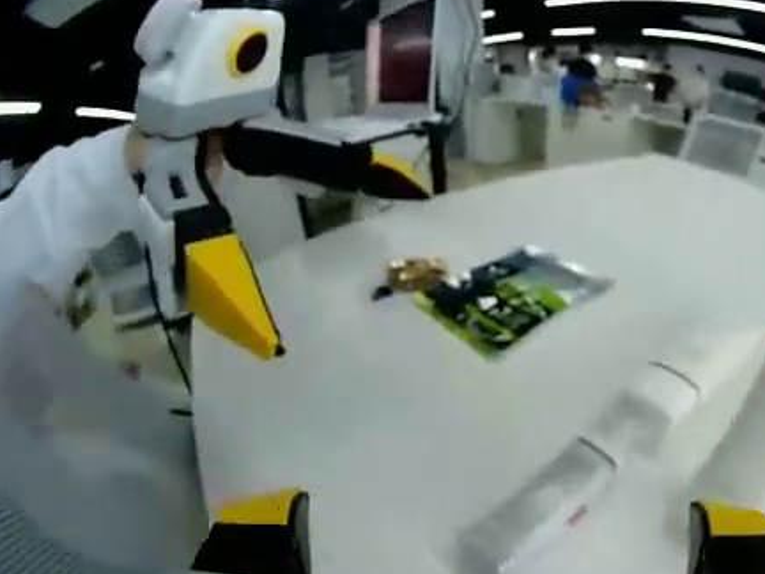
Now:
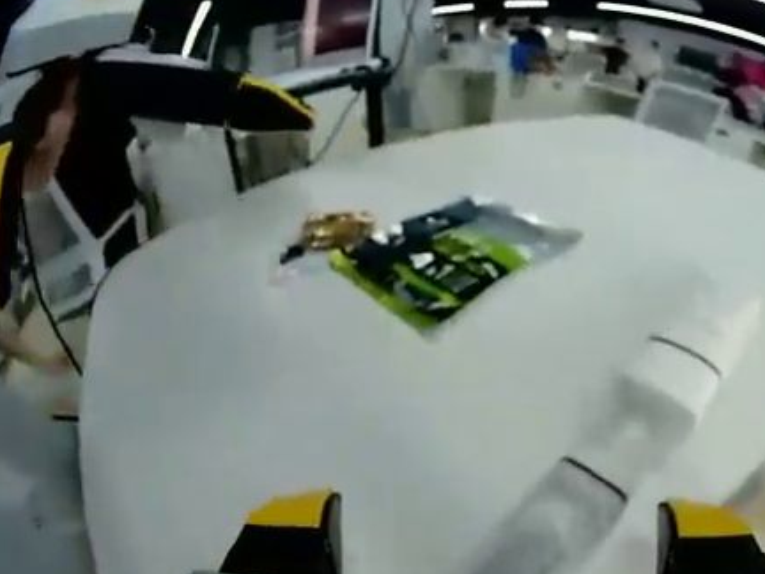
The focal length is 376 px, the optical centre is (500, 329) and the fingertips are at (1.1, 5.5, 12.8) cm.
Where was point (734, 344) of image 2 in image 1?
[717, 368]
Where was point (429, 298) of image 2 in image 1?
[493, 332]
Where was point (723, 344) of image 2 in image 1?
[706, 369]
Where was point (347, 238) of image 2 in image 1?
[426, 281]
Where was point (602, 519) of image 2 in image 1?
[598, 477]
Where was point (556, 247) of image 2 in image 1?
[593, 292]
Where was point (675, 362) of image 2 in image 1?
[665, 381]
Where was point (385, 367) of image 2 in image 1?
[460, 382]
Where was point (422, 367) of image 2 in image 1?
[486, 386]
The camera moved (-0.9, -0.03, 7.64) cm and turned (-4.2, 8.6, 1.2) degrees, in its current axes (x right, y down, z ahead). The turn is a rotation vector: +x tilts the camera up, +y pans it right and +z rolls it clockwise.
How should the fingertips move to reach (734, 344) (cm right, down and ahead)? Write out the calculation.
In image 1: (717, 368)
Lens distortion: large, but it mostly cancels out here
Without the rotation = (717, 368) rotated by (4.2, -8.6, -1.2) degrees = (647, 335)
Parallax in x = 647 − 734 = -87 px
Pixels from centre = 647 − 500 = 147 px
Depth = (focal length × move right − pixels from centre × move ahead) ÷ parallax = (376 × (-0.9) − 147 × 7.64) ÷ (-87) = (-338.4 − 1123.08) ÷ (-87) = -1461.48 ÷ (-87) = 16.8 cm
Right of the camera ≈ 12.1 cm
Down from the camera ≈ 0.8 cm
From the fingertips = (right, down, depth) − fingertips = (12.1, 0.8, 16.8) − (1.1, 5.5, 12.8) = (11.0, -4.7, 4.0) cm
Would closing now pinch that exact spot? no
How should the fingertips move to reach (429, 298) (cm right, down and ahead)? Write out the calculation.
In image 1: (493, 332)
Lens distortion: small
Without the rotation = (493, 332) rotated by (4.2, -8.6, -1.2) degrees = (436, 305)
Parallax in x = 436 − 429 = 7 px, too small to triangulate
Depth ≈ 21.8 cm
Right of the camera = (x − centre x) × depth ÷ focal length = (429 − 500) × 21.8 ÷ 376 = -4.1 cm
Down from the camera = (y − centre y) × depth ÷ focal length = (298 − 329) × 21.8 ÷ 376 = -1.8 cm
From the fingertips = (right, down, depth) − fingertips = (-4.1, -1.8, 21.8) − (1.1, 5.5, 12.8) = (-5.2, -7.3, 9.0) cm
Would closing now pinch that exact spot? no
